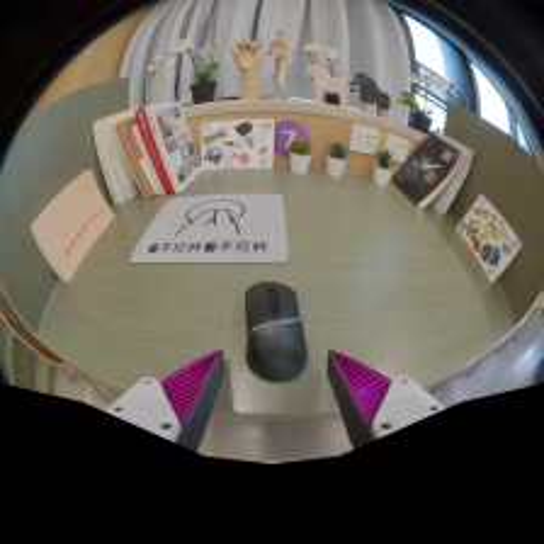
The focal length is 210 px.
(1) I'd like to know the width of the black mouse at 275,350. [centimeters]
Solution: 4.9 centimeters.
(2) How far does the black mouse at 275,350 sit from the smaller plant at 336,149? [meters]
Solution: 0.534 meters.
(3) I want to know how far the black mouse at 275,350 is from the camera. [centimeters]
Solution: 17.7 centimeters.
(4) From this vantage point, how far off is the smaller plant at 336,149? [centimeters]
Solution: 48.8 centimeters.
